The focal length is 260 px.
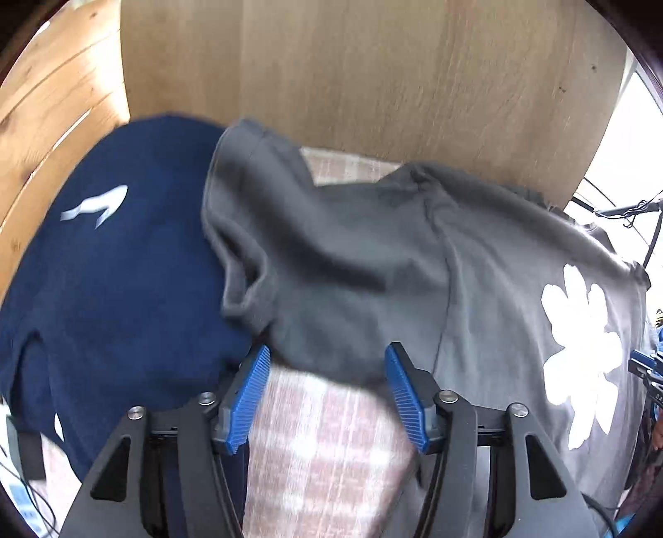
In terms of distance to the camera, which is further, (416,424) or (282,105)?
(282,105)

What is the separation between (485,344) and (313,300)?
0.12 meters

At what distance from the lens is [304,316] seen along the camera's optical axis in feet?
0.47

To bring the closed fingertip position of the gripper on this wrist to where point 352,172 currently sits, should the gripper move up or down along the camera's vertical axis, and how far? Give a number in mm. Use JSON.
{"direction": "up", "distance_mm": 130}

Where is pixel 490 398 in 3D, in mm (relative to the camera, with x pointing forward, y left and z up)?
(128, -107, -79)

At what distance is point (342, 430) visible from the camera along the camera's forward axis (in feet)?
0.42

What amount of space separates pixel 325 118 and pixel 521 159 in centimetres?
20.5

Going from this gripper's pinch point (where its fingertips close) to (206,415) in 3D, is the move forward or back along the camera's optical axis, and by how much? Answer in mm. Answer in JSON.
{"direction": "back", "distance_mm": 67}

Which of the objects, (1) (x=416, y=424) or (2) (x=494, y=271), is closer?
(1) (x=416, y=424)

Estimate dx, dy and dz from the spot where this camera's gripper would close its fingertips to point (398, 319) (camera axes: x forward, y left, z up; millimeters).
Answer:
(15, -42, 10)

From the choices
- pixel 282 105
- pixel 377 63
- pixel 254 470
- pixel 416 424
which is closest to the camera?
pixel 416 424

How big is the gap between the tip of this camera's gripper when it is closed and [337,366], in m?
0.02

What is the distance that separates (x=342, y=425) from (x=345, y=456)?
2.0 centimetres

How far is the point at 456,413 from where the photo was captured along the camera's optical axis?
6.3 cm

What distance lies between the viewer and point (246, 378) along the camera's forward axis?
88 mm

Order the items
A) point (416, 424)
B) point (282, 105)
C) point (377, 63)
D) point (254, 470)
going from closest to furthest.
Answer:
point (416, 424) < point (254, 470) < point (377, 63) < point (282, 105)

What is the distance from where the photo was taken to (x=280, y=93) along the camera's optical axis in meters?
0.19

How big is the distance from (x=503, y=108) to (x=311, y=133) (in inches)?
7.49

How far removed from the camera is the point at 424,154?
0.22 m

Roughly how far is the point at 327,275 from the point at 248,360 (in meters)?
0.07

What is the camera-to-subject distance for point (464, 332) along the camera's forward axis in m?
0.14

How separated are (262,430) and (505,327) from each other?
176mm

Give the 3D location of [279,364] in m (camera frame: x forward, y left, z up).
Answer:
(0.140, 0.028, -0.050)

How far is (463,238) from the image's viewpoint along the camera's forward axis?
177 millimetres

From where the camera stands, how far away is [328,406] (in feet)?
0.43

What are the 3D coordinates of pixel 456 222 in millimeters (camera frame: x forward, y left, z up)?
(184, -104, 46)
